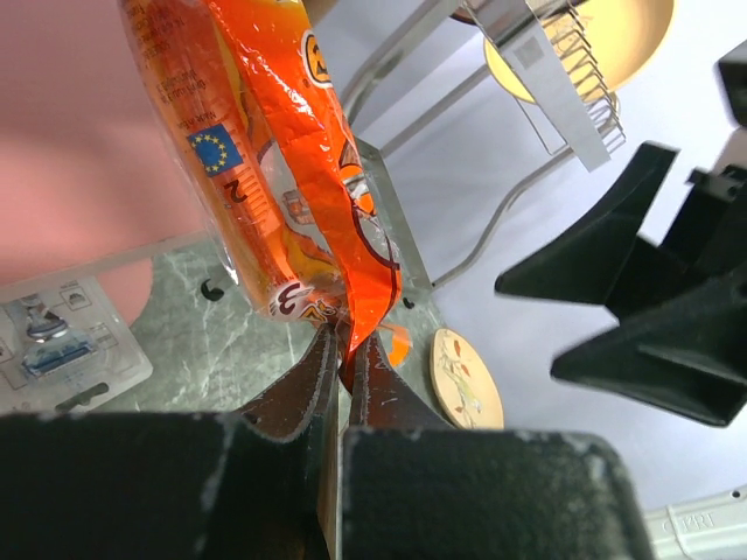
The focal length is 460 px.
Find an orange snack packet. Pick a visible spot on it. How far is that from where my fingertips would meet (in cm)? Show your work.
Where the fingertips would meet: pixel (353, 337), depth ≈ 14.9 cm
Orange snack packet: pixel (235, 75), depth ≈ 11.0 cm
Forward = object depth - fingertip depth = 11.0 - 14.9 = -3.9 cm
Right of the fingertips ≈ -2.7 cm
Down from the fingertips ≈ -6.8 cm
Distance = sqrt(forward^2 + right^2 + down^2) = sqrt((-3.9)^2 + (-2.7)^2 + (-6.8)^2) = 8.3 cm
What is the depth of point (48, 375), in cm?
28.8
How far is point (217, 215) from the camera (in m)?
0.126
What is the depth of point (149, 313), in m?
0.402
